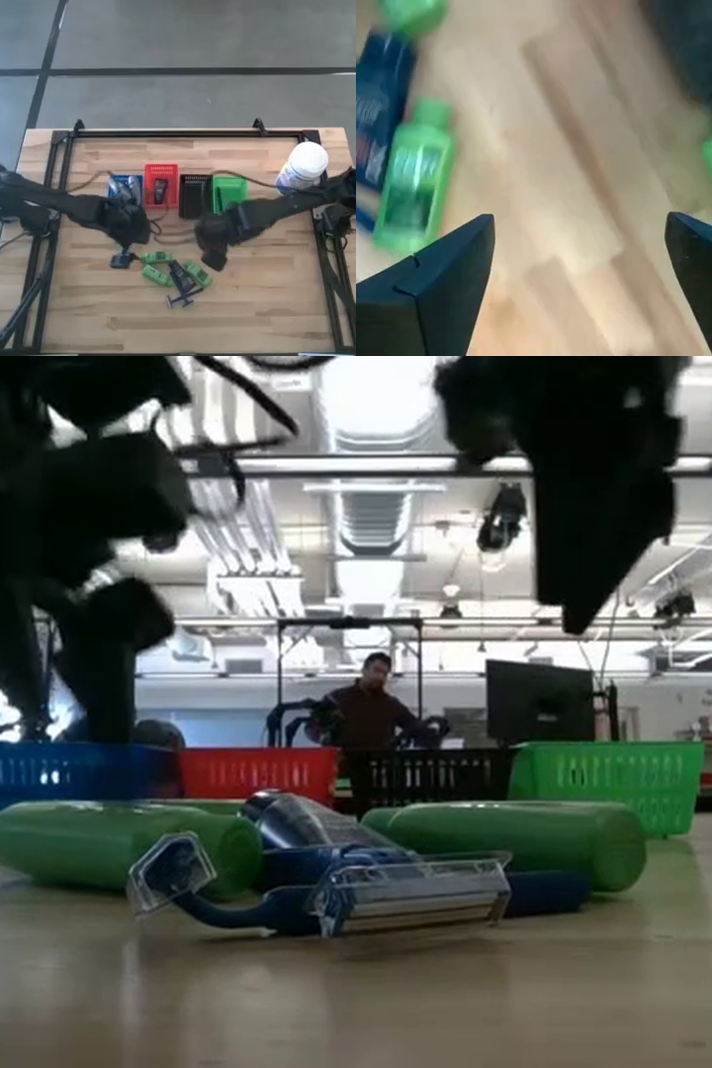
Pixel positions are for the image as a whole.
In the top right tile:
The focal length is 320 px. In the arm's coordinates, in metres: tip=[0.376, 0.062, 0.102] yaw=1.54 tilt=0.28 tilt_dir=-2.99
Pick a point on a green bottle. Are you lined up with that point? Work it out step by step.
Green bottle: at (415, 182)
Spot straight below the gripper: (581, 192)
Offset right in the picture ≈ -0.102 m
Offset up in the picture ≈ 0.009 m
Picture right, in the arm's axes = (cos(yaw), sin(yaw)) = (cos(1.54), sin(1.54)) = (0.031, 1.000)
Picture up, in the arm's axes = (-sin(yaw), cos(yaw)) = (-1.000, 0.031)
Move = offset right * picture right + offset up * picture up = -0.102 * (0.031, 1.000) + 0.009 * (-1.000, 0.031) = (-0.012, -0.102) m
Target = tip + move = (0.376, 0.062) + (-0.012, -0.102) = (0.364, -0.040) m
Length of the move = sqrt((-0.012)^2 + (-0.102)^2) = 0.103 m
Lined up (within 0.02 m)? 0.103 >= 0.02, so no
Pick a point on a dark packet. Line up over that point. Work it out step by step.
Dark packet: at (366, 113)
Spot straight below the gripper: (581, 192)
Offset right in the picture ≈ -0.136 m
Offset up in the picture ≈ 0.053 m
Picture right, in the arm's axes = (cos(yaw), sin(yaw)) = (cos(1.54), sin(1.54)) = (0.031, 1.000)
Picture up, in the arm's axes = (-sin(yaw), cos(yaw)) = (-1.000, 0.031)
Move = offset right * picture right + offset up * picture up = -0.136 * (0.031, 1.000) + 0.053 * (-1.000, 0.031) = (-0.057, -0.134) m
Target = tip + move = (0.376, 0.062) + (-0.057, -0.134) = (0.319, -0.072) m
Length of the move = sqrt((-0.057)^2 + (-0.134)^2) = 0.146 m
Lined up before the move (within 0.02 m)? 0.146 >= 0.02, so no
